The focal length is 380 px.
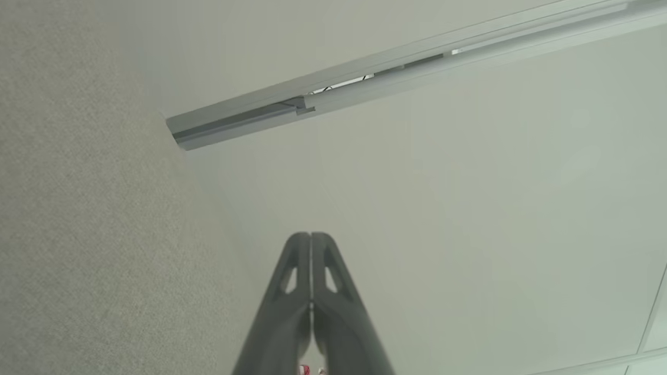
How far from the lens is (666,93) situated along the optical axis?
0.540 metres

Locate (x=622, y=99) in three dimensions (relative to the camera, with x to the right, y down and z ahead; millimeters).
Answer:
(427, -130, 570)

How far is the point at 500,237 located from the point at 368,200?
0.881ft

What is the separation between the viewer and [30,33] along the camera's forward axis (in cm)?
20.2

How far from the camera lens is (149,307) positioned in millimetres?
247

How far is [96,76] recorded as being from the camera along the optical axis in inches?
10.04

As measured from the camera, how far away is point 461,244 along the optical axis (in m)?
0.764

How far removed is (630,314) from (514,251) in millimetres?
380

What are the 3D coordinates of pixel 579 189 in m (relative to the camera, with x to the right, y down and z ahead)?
(0.439, 0.003, 0.694)

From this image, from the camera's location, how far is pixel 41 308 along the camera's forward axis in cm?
16.7

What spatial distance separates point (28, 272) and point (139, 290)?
82mm

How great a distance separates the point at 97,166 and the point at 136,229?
51 millimetres

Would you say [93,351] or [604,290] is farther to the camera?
[604,290]

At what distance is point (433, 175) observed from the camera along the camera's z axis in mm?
686

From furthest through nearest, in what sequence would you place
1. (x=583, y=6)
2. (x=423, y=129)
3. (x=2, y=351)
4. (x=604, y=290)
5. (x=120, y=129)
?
(x=604, y=290), (x=423, y=129), (x=583, y=6), (x=120, y=129), (x=2, y=351)

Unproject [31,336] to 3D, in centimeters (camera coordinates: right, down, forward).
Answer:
(-13.4, 6.7, 15.9)

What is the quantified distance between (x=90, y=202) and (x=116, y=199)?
26 millimetres

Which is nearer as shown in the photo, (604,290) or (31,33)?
(31,33)

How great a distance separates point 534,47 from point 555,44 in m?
0.027

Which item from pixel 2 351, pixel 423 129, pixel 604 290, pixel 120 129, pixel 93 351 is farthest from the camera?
pixel 604 290

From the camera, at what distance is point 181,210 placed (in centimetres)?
33.2

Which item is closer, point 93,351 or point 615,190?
point 93,351

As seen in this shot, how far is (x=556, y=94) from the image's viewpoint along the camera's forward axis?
589 millimetres
